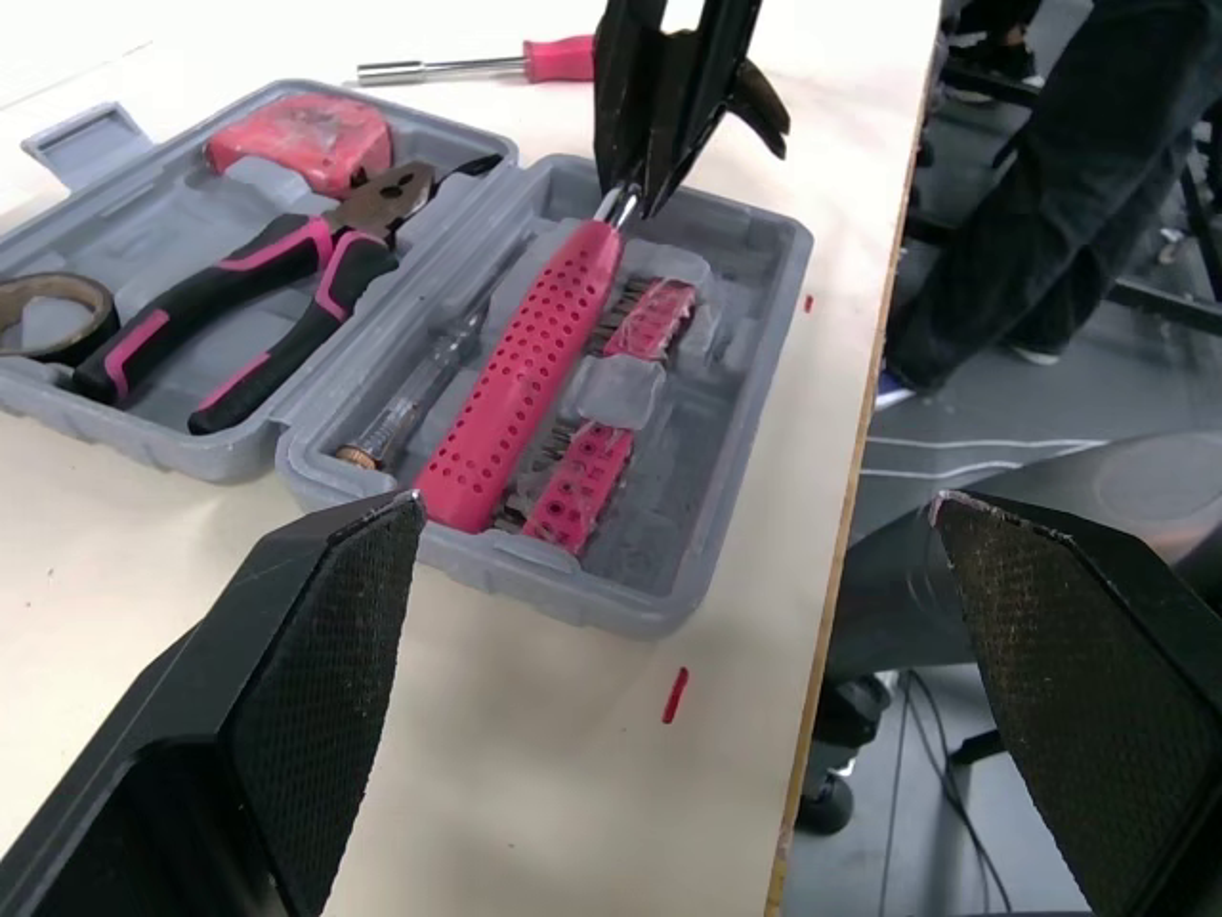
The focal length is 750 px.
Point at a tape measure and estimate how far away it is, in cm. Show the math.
Pixel: (294, 144)
Edges: (229, 123), (392, 159)
Apparent size = √((392 − 229)² + (159 − 123)²) = 167 px
Physical size ≈ 6.6 cm
Depth = focal length × physical size / apparent size = 750 × 6.6 / 167 = 29.6 cm
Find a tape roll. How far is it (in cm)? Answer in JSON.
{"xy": [48, 308], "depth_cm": 23.8}
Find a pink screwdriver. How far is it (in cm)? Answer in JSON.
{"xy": [478, 63], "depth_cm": 40.7}
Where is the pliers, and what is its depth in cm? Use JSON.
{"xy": [207, 295], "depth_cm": 24.4}
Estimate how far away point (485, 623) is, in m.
0.196
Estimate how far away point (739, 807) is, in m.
0.178
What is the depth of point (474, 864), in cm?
15.8
